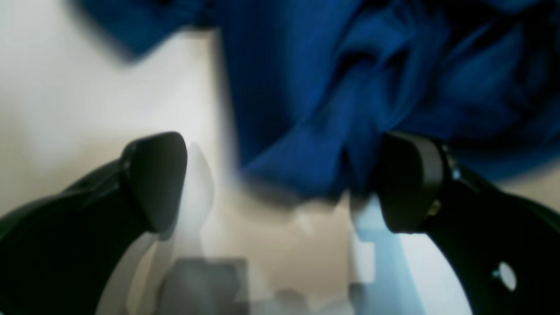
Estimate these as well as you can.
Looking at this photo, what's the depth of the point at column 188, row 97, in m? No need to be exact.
It's 0.12 meters away.
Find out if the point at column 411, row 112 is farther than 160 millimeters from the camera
Nope.
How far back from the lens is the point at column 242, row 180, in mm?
Roughly 112 millimeters.
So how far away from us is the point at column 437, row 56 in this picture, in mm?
106 millimeters, roughly.
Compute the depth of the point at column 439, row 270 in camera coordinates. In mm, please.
It's about 110 millimeters away.
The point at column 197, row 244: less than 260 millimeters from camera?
Yep.
